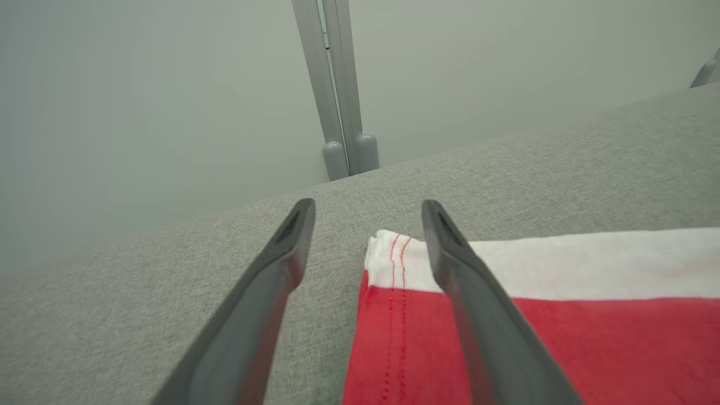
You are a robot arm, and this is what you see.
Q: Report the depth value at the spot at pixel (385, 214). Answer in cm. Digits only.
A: 18.0
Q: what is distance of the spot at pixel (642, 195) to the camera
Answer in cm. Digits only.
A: 16.6
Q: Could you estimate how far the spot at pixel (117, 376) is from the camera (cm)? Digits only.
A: 11.7
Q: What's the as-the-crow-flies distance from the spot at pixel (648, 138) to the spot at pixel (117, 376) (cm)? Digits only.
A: 38.7
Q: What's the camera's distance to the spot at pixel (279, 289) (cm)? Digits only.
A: 7.2
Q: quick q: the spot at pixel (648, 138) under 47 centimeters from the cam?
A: Yes
